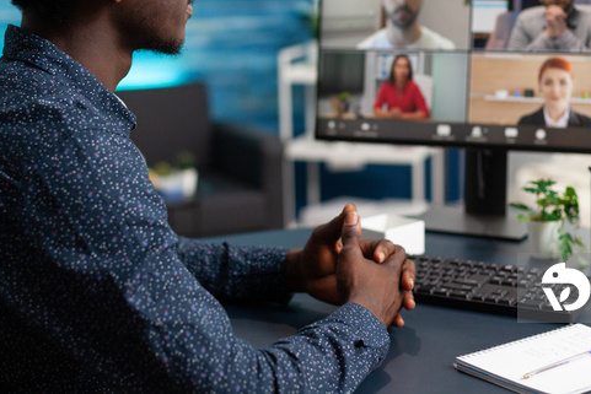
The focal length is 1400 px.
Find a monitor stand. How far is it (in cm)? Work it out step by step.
Location: (481, 201)
Edges: (465, 235), (504, 150)
Size in pixels = sqrt((504 - 465)^2 + (235 - 150)^2) = 94 px
Real size: about 14.6 cm
Distance from the camera = focal length * real size / size in pixels = 1400 * 14.6 / 94 = 217.4 cm
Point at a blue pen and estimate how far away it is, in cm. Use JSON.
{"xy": [579, 356], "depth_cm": 164.0}
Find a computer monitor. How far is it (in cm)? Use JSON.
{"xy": [479, 64], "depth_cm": 217.4}
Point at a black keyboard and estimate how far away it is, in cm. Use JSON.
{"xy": [488, 287], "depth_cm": 182.0}
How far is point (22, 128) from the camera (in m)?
1.503
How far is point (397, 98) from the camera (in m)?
2.212
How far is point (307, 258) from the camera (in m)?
1.845
